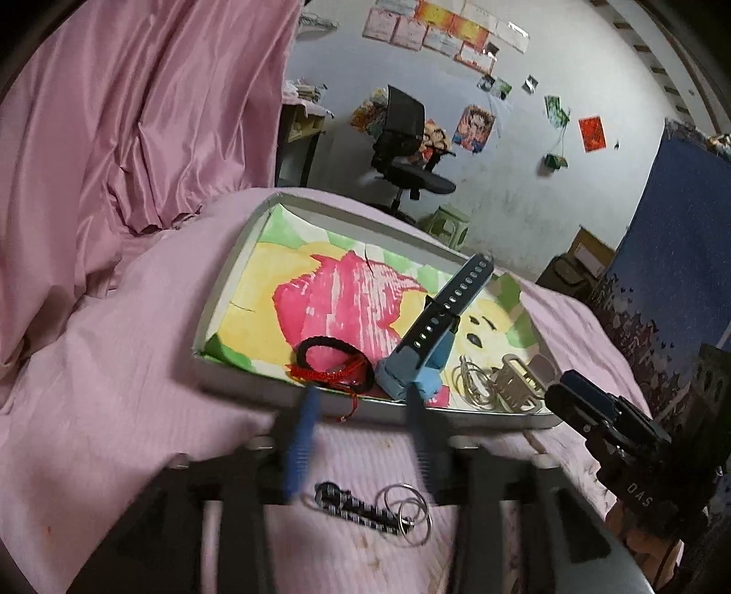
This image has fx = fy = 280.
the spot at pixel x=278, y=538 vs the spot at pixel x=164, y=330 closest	the spot at pixel x=278, y=538
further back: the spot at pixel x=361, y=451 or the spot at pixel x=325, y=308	the spot at pixel x=325, y=308
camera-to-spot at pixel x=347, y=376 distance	18 centimeters
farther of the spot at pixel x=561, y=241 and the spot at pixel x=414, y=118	the spot at pixel x=561, y=241
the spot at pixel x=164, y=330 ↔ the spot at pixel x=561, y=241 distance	298 centimeters
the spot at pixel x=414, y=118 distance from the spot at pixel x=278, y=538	203 centimeters
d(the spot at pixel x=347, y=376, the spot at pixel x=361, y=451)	5 centimeters
